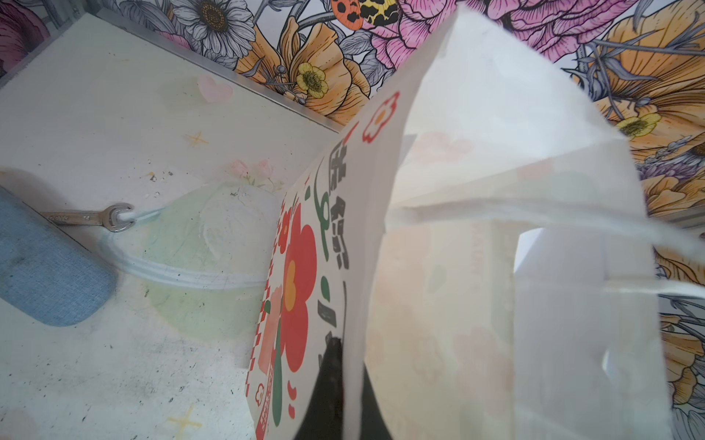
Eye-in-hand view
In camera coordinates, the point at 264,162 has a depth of 393 mm.
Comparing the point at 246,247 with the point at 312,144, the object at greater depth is the point at 312,144.
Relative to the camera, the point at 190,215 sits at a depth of 323 mm.
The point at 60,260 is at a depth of 233 mm.
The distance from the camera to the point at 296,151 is 424 mm.
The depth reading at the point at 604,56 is 334 mm.
